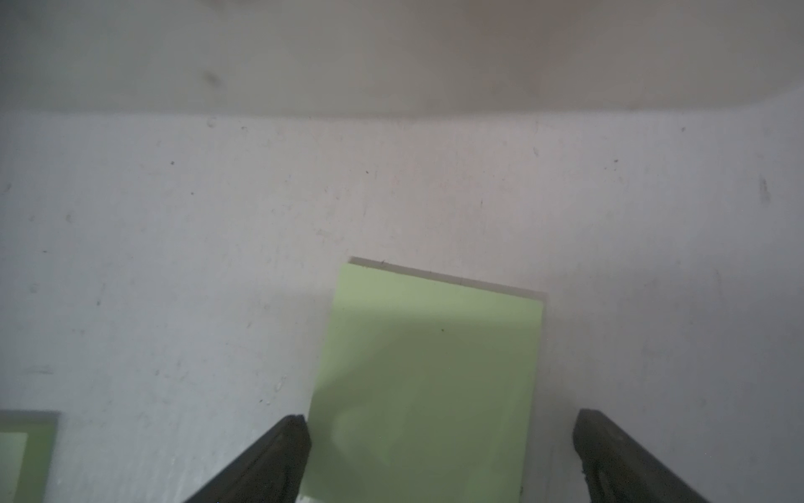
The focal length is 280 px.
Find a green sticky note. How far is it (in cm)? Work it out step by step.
Pixel: (420, 407)
Edge pixels: (316, 380), (529, 408)
Span in pixels = √((529 − 316)² + (408 − 380)²) = 215 px
Real span ≈ 7.6 cm
Distance = focal length × real span / span in pixels = 280 × 7.6 / 215 = 9.9 cm
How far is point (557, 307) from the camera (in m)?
0.105
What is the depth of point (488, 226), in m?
0.110
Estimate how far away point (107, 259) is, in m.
0.113
